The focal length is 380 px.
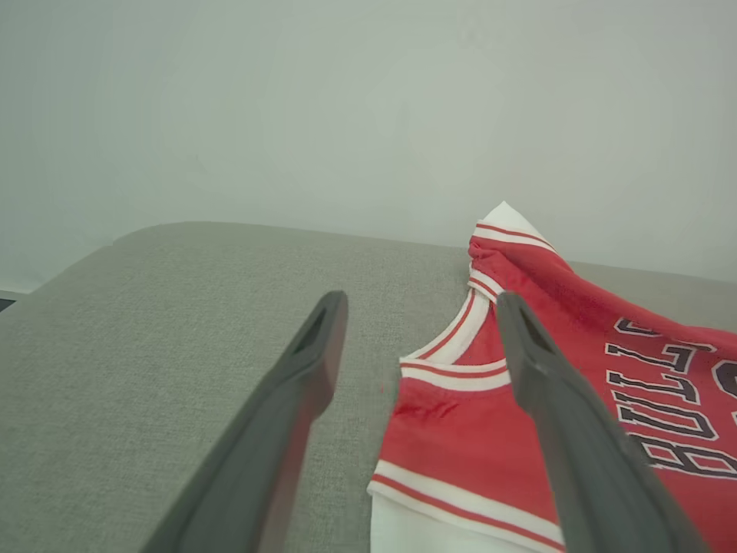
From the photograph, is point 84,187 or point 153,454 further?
point 84,187

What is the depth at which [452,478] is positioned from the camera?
185mm

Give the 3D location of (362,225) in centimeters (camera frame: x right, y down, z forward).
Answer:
(-0.8, -8.8, 64.2)

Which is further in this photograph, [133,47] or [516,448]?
[133,47]

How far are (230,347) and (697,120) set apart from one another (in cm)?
71.2

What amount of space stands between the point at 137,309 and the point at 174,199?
40.8 cm

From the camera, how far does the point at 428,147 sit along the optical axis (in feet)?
1.887

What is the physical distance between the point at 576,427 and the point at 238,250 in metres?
0.392

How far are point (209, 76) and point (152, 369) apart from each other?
48.6cm

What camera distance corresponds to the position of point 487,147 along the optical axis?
0.566m

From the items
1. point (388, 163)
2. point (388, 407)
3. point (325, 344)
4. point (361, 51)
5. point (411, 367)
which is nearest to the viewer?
point (325, 344)

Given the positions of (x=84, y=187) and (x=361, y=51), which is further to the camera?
(x=84, y=187)

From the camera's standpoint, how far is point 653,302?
1.173 ft

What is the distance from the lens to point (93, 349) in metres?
0.270

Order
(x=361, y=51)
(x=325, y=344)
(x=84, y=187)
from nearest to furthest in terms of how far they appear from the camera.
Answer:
1. (x=325, y=344)
2. (x=361, y=51)
3. (x=84, y=187)

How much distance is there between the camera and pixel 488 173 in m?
0.581

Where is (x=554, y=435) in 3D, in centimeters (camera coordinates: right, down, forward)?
(3.7, 3.1, 6.7)

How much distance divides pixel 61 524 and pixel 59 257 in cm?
72.4

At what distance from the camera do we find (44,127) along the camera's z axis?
2.056ft

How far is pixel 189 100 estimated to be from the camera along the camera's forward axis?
23.07 inches

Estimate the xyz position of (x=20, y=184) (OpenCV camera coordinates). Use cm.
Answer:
(-59.8, -15.8, 67.3)

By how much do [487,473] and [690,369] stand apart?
206 millimetres

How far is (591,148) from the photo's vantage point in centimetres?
54.6
